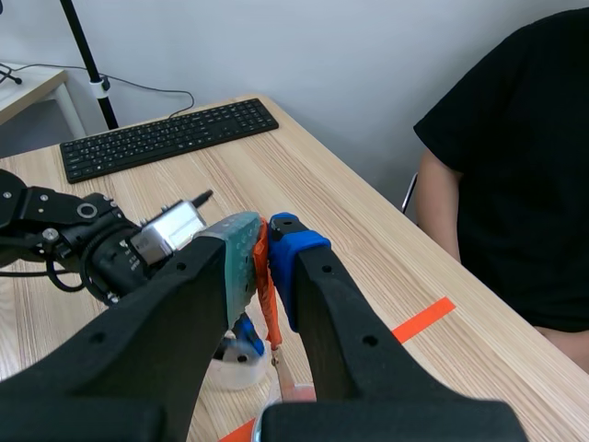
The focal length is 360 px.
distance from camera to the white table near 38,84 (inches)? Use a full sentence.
The distance from the camera to the white table near 38,84 is 35 inches.
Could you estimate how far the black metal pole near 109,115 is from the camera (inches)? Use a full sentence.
The distance from the camera to the black metal pole near 109,115 is 31 inches.
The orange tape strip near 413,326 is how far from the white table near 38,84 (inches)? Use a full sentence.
The distance of the white table near 38,84 from the orange tape strip near 413,326 is about 40 inches.
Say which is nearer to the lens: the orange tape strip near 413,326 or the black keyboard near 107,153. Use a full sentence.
Of the orange tape strip near 413,326 and the black keyboard near 107,153, the lower depth value goes to the orange tape strip.
